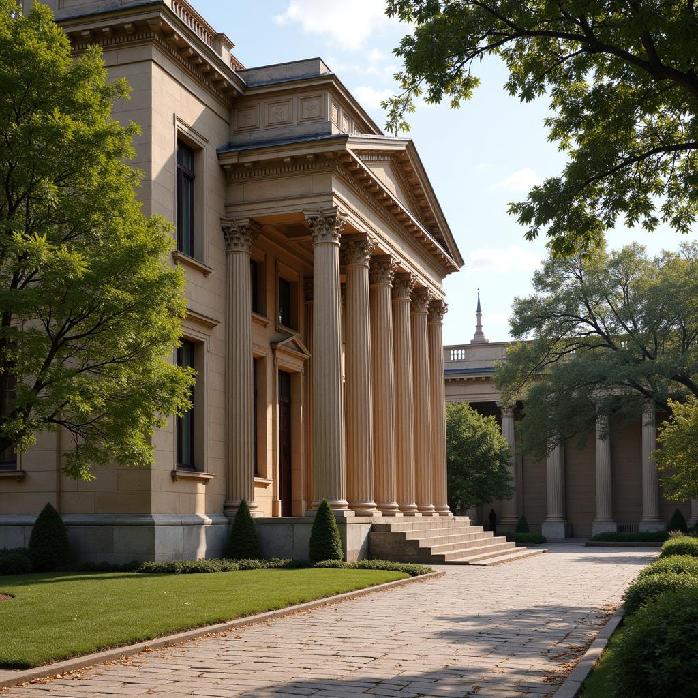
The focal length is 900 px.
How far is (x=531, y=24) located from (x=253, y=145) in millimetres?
14633

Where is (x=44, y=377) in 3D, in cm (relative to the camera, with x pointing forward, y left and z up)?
(1590, 539, -50)

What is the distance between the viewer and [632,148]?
16812mm

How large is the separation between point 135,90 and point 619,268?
98.1 feet

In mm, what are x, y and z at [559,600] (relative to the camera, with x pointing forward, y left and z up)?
(17422, -4078, -4871)

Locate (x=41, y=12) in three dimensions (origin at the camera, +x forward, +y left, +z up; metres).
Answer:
(17.14, 5.86, 6.42)

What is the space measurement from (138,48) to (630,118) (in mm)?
13840

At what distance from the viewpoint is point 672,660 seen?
6.51m

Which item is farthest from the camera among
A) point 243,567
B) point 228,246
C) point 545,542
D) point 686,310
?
point 545,542

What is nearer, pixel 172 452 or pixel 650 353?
pixel 172 452

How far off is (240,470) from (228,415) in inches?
65.6

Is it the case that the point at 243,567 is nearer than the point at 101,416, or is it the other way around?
the point at 101,416

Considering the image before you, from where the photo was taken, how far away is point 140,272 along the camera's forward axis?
53.8 feet

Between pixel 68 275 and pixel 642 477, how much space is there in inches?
1923

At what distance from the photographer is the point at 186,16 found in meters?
26.0

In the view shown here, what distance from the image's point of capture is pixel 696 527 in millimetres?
46062

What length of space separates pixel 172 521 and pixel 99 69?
1109 cm

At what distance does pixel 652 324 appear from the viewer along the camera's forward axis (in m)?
43.7

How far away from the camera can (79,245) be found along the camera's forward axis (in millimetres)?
16703

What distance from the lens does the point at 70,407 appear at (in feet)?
53.8

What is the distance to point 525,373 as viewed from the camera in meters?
48.2

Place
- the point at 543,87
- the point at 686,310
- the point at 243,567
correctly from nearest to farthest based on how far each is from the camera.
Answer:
the point at 543,87 → the point at 243,567 → the point at 686,310

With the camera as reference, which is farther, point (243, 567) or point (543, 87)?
point (243, 567)
